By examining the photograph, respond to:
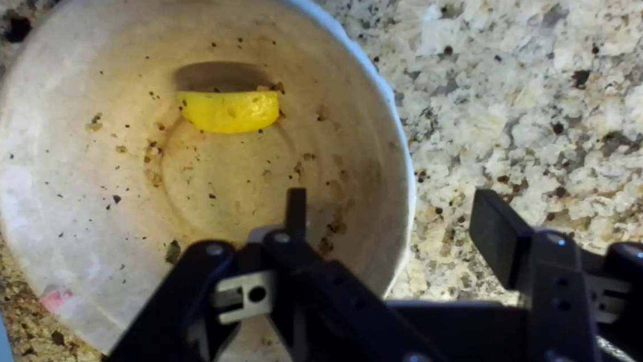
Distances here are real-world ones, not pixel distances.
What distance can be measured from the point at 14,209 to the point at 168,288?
0.158m

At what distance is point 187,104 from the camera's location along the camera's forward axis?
223 millimetres

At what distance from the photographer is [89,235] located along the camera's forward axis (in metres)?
0.234

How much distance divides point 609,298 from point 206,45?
19.8cm

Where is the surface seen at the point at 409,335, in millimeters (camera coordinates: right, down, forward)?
(16, 28, 76)

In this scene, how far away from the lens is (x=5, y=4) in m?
0.245

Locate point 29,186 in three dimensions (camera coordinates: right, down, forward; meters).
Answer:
(-0.148, 0.003, 0.207)

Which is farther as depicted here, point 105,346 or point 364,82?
point 105,346

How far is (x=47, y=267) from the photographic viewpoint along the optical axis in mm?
215

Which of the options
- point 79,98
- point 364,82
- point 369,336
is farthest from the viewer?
point 79,98

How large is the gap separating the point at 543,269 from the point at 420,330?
36mm

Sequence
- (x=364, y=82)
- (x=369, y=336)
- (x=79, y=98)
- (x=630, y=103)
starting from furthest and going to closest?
1. (x=630, y=103)
2. (x=79, y=98)
3. (x=364, y=82)
4. (x=369, y=336)

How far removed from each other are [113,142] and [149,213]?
49 millimetres

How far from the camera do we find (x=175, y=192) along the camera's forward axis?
0.255m

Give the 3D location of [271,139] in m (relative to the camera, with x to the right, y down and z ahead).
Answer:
(-0.029, -0.024, 0.241)

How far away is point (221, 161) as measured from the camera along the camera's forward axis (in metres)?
0.247

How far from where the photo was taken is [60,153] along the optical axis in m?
0.215

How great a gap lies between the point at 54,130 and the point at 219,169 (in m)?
0.086

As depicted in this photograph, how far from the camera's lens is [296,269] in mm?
102

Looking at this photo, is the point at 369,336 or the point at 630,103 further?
the point at 630,103

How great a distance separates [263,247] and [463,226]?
0.169 metres

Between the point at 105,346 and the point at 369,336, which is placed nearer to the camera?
the point at 369,336

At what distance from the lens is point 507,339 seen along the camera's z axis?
8.6 cm
